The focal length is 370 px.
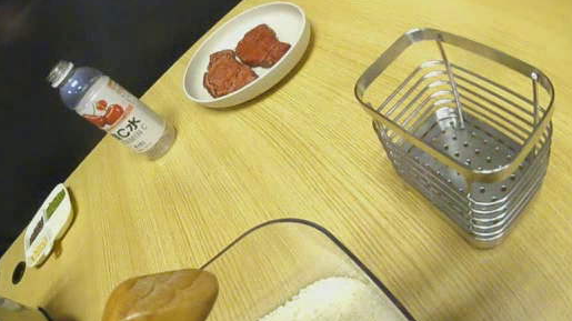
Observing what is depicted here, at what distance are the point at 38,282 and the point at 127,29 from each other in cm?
55.4

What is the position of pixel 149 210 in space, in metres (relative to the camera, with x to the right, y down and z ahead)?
(-0.167, 0.070, 0.413)

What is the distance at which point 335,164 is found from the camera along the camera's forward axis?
0.307 m

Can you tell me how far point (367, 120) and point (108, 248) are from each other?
0.360m

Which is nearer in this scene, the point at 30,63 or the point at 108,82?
the point at 108,82

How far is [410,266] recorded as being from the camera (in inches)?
8.70

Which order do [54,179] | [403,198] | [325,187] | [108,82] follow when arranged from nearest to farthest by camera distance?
[403,198] < [325,187] < [108,82] < [54,179]

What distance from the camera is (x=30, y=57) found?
0.511 meters

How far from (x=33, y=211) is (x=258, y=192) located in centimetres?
64.7

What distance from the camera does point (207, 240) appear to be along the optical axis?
329mm

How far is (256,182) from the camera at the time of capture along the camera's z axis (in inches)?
13.54

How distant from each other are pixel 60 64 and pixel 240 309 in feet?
1.218

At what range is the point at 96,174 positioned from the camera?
22.43 inches

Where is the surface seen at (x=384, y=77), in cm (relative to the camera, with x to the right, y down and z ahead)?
(10.2, -9.0, 33.2)

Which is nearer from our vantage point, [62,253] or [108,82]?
[108,82]

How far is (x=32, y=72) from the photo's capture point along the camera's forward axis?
0.527 m

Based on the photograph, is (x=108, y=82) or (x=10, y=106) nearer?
(x=108, y=82)

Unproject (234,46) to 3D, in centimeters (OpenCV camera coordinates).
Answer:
(-6.5, -19.7, 52.1)

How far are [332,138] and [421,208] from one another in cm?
11.5

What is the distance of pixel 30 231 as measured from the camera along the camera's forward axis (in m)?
0.571

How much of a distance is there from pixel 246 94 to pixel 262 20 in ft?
0.603

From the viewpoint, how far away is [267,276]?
0.270 m

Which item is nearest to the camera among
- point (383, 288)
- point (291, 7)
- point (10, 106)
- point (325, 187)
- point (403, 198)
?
point (383, 288)
